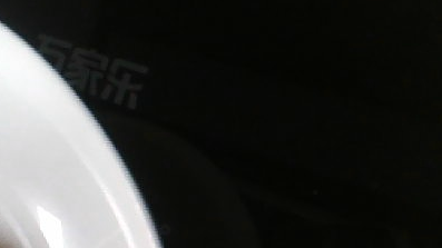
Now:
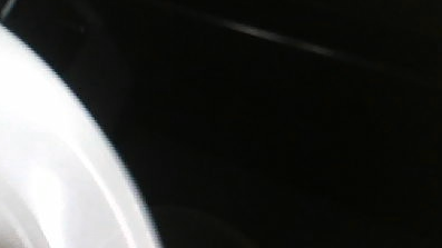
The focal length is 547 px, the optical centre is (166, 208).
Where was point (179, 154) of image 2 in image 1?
out of view
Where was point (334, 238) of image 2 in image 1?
[333, 4]
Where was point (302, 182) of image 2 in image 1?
out of view
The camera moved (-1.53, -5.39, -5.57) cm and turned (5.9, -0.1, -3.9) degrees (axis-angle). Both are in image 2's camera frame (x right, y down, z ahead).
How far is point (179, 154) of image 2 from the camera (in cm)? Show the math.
Match in image 1: out of view, so can't triangulate
Depth ≈ 25.6 cm
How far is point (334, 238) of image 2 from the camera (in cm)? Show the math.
Match in image 1: (333, 4)
Lens distortion: small
Without the rotation = (333, 4) rotated by (-5.9, 0.1, 3.9) degrees = (340, 77)
Disparity in y = 77 - 238 = -161 px
Pixels from centre = 77 - 208 = -131 px
Depth = (focal length × move down - pixels from centre × move ahead) / disparity = (547 × (-5.39) - (-131) × (-5.57)) / (-161) = (-2948.33 - 729.67) / (-161) = -3678 / (-161) = 22.8 cm
